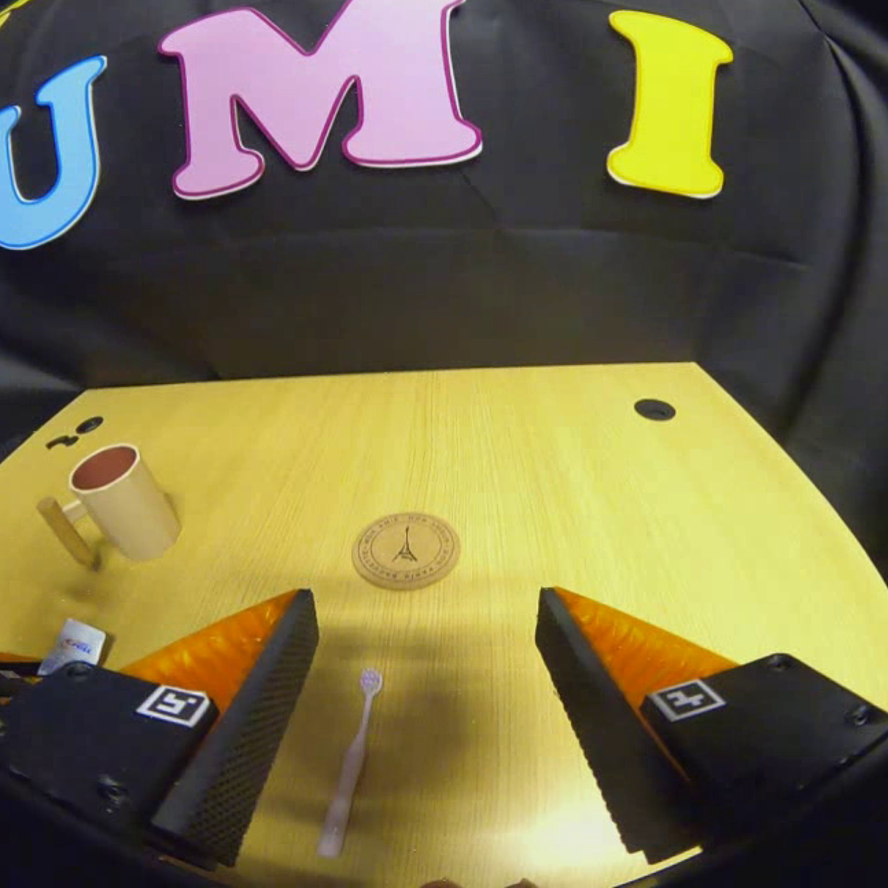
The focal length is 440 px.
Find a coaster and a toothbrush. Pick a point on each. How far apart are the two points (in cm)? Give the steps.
Coaster: at (408, 546), depth ≈ 35.0 cm
Toothbrush: at (371, 677), depth ≈ 24.2 cm
Gap in the image plane ≈ 7.6 cm
Depth gap = 35.0 - 24.2 = 10.8 cm
Straight-line distance = √(gap in the image plane² + depth gap²) = √(7.6² + 10.8²) = 13.2 cm
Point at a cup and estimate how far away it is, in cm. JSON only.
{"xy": [121, 498], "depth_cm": 31.0}
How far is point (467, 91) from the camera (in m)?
0.37
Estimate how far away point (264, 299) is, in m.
0.55
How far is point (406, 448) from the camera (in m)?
0.48
